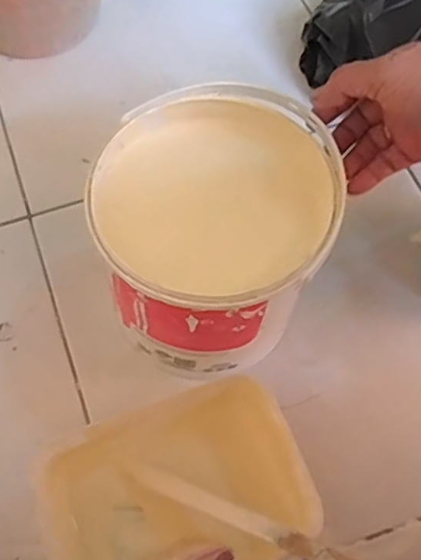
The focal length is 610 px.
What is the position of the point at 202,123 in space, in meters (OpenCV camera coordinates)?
(-0.007, -0.120, 0.472)

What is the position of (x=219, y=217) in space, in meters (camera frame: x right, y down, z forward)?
(0.006, -0.046, 0.452)

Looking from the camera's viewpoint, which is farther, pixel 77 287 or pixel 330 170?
pixel 77 287

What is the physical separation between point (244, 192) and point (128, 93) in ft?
0.988

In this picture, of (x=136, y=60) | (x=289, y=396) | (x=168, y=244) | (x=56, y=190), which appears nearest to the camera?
(x=168, y=244)

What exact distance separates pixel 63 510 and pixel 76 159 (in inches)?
14.56

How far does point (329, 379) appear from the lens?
0.559 meters

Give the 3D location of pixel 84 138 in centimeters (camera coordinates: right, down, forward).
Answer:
(-14.0, -15.7, 66.7)

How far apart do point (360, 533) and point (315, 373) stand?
0.448ft

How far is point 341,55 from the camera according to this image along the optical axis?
655mm

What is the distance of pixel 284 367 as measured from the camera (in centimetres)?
55.6

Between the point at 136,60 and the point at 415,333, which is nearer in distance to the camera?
the point at 415,333

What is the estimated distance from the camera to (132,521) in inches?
19.76

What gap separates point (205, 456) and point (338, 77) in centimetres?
30.8

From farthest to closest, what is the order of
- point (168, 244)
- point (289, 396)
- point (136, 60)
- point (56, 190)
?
point (136, 60)
point (56, 190)
point (289, 396)
point (168, 244)

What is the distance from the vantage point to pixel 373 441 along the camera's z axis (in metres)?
0.541

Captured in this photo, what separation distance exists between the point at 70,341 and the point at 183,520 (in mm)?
193

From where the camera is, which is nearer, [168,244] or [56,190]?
[168,244]

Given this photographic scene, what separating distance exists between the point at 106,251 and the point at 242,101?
16.1cm

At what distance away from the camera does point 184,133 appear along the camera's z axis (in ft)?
1.539

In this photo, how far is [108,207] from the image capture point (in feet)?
1.429

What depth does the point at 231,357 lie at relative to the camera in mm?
542

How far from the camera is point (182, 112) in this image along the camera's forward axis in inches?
18.58
